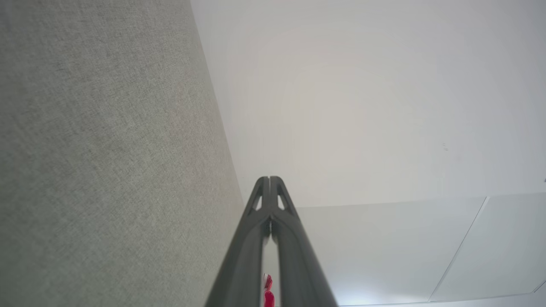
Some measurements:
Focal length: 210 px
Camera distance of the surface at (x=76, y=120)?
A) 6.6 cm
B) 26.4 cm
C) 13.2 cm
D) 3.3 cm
C
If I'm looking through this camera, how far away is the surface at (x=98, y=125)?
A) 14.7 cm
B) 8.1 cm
A
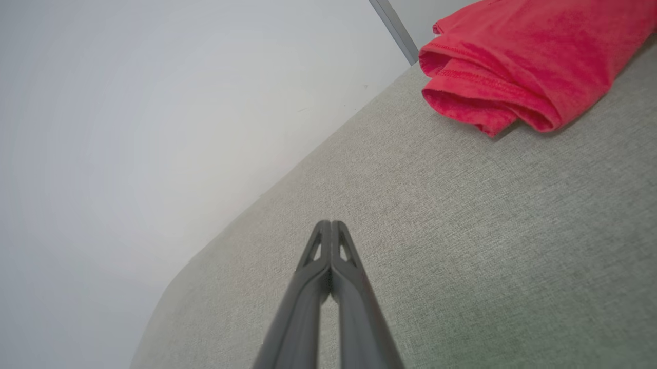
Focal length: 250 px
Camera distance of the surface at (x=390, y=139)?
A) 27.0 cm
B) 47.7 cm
A
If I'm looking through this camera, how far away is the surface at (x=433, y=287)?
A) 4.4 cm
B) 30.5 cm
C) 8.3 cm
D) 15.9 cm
D
